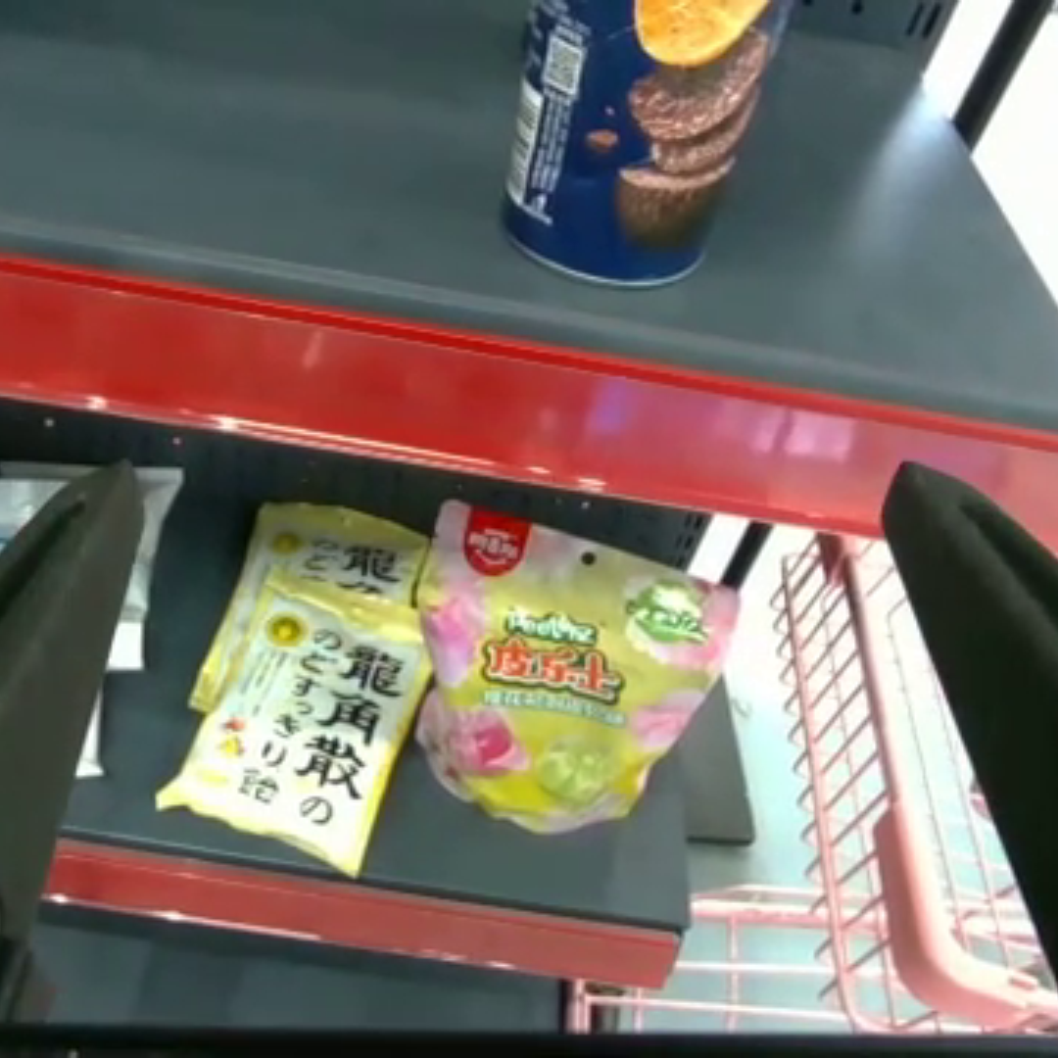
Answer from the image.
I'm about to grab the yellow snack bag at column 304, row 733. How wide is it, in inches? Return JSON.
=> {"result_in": 4.6}
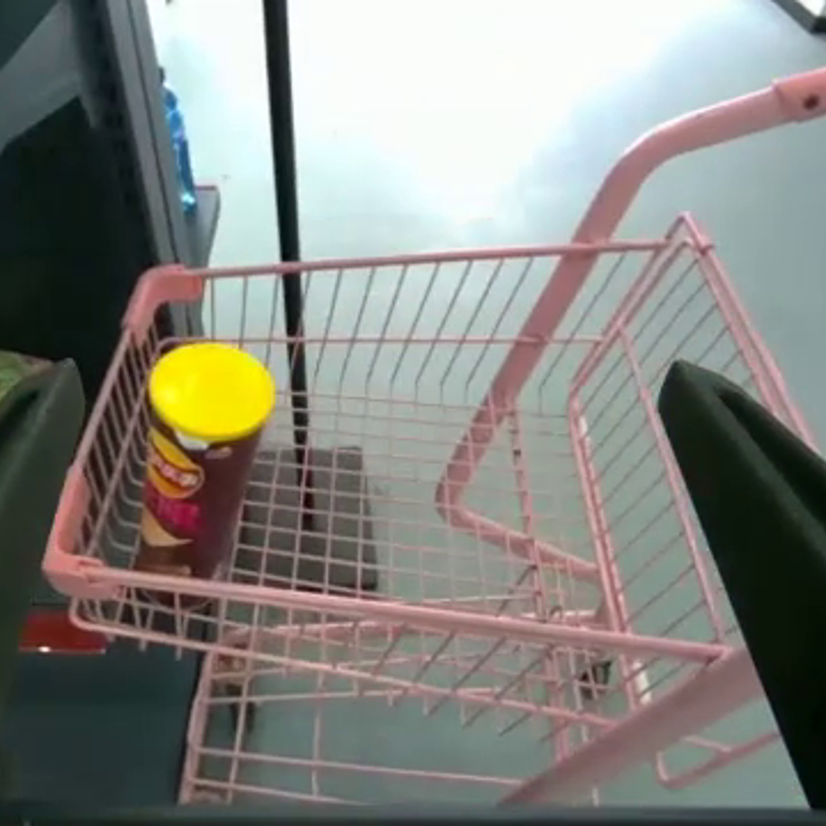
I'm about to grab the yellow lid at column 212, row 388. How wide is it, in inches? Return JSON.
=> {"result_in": 2.6}
